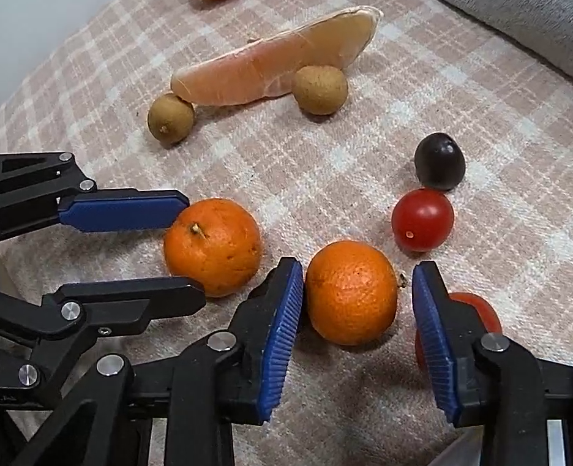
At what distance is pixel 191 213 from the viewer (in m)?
0.14

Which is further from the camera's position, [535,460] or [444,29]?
[444,29]

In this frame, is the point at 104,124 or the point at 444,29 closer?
the point at 444,29

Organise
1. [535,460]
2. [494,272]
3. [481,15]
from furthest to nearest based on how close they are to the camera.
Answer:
[481,15] → [494,272] → [535,460]

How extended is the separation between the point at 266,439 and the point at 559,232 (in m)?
0.15

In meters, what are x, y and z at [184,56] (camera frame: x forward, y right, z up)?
(0.224, -0.072, 0.113)

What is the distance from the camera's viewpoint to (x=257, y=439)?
0.14m

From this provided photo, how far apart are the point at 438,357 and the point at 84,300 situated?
10.9 centimetres

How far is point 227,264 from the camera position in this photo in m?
0.14

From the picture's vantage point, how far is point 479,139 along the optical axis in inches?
6.03

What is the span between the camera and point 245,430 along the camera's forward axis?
13.9 cm

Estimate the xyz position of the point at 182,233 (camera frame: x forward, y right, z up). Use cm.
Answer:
(14.1, -4.0, -0.1)

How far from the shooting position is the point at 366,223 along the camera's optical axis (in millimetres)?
156

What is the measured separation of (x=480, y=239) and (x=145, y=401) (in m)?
0.13

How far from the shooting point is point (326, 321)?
0.392 feet

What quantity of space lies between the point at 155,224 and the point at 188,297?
0.155ft

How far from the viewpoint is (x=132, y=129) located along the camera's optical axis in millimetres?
212

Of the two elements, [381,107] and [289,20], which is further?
[289,20]

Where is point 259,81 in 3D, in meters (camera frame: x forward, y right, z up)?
(0.182, -0.016, 0.077)

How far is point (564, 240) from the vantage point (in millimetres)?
128

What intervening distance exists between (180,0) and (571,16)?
0.909 feet

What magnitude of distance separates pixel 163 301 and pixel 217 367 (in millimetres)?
57

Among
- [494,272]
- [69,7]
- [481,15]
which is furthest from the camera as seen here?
[69,7]
